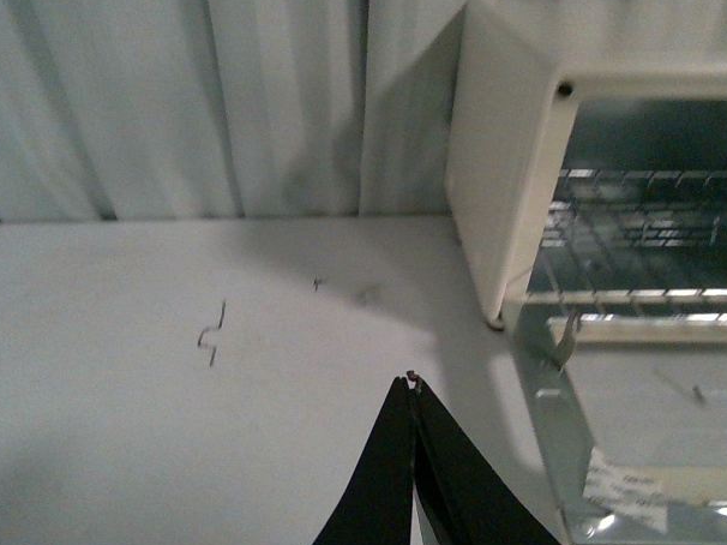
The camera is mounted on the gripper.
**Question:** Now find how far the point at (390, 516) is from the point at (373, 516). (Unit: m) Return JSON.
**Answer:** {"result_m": 0.002}

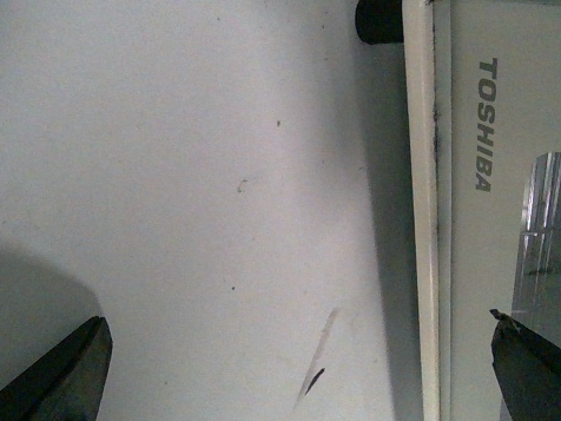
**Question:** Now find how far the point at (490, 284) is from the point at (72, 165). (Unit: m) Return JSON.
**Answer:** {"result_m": 0.146}

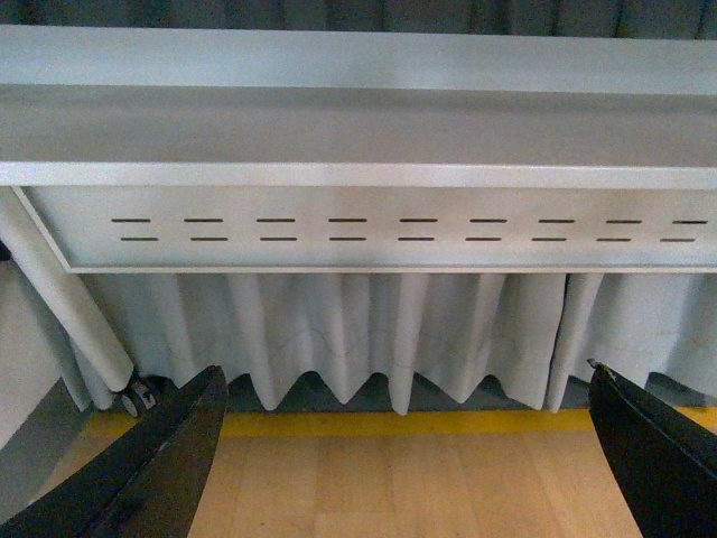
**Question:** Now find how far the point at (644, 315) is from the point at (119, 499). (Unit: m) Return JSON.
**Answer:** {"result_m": 0.845}

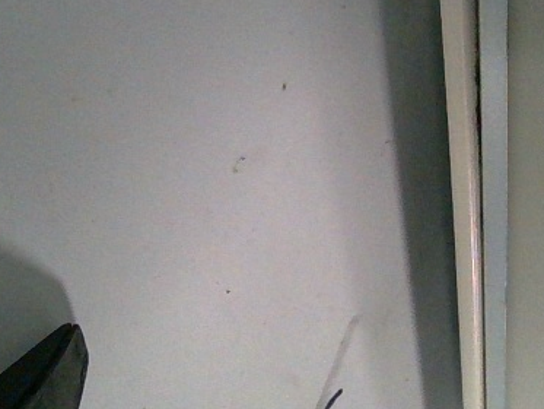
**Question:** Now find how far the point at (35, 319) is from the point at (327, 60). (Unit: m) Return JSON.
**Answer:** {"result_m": 0.095}

